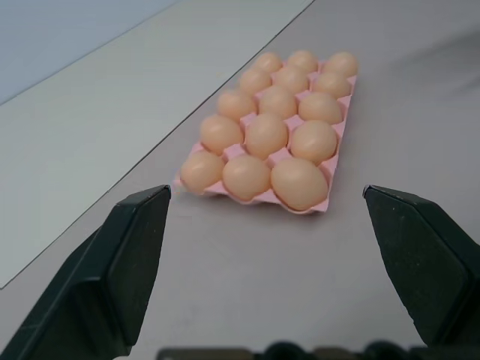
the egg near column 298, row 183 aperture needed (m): 0.039
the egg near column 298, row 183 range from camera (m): 0.223
